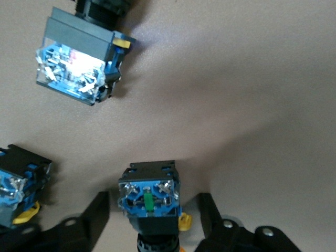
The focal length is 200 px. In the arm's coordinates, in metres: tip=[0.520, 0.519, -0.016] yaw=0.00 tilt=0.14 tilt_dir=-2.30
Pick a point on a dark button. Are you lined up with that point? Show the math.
Dark button: pixel (150, 196)
Going straight down, the gripper lands at: (156, 200)
Gap right in the picture ≈ 0.004 m
Gap up in the picture ≈ 0.029 m
Picture right, in the arm's axes = (cos(yaw), sin(yaw)) = (cos(0.00), sin(0.00)) = (1.000, 0.000)
Picture up, in the arm's axes = (-sin(yaw), cos(yaw)) = (0.000, 1.000)
Move = gap right · picture right + gap up · picture up = 0.004 · (1.000, 0.000) + 0.029 · (0.000, 1.000) = (0.004, 0.029) m
Target = tip + move = (0.520, 0.519) + (0.004, 0.029) = (0.524, 0.548) m
Length of the move = √(0.004² + 0.029²) = 0.029 m
Lined up (within 0.02 m)? 0.029 ≥ 0.02, so no
